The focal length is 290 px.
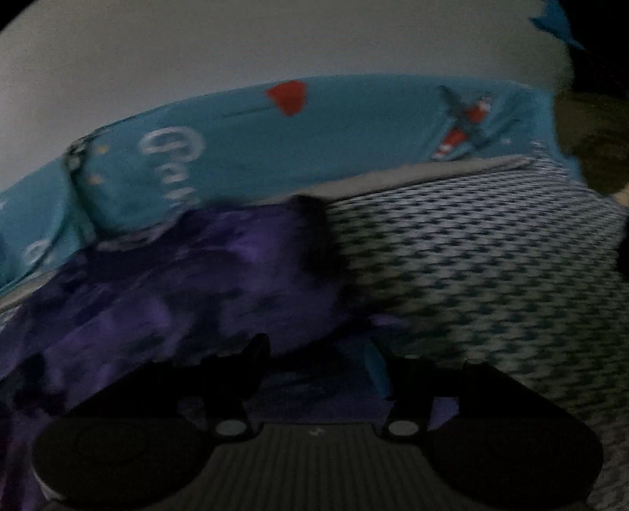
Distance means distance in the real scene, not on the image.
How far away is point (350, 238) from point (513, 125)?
1.437 feet

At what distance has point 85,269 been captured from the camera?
29.8 cm

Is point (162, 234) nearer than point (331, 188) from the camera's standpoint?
Yes

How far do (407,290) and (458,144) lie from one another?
1.060ft

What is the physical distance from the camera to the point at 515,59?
1.484ft

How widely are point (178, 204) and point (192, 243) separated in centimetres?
8.3

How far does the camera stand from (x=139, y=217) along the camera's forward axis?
0.347 m

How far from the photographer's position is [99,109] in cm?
32.7

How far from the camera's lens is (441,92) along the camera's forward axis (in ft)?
1.253

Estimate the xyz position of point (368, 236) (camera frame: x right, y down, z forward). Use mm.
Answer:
(58, -40, 315)

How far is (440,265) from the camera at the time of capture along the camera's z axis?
270mm

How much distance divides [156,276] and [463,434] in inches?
11.57

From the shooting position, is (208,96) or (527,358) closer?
(527,358)

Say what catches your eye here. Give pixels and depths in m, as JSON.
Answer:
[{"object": "houndstooth sheet", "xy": [491, 256], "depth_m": 0.270}, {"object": "pale wall", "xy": [197, 47], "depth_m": 0.331}, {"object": "purple garment", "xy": [177, 291], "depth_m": 0.246}]

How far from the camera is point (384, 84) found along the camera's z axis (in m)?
0.362

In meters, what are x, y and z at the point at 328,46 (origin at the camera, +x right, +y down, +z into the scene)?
(0.021, -0.379, 0.386)

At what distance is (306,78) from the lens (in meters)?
0.354

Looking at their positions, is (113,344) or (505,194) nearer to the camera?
(113,344)
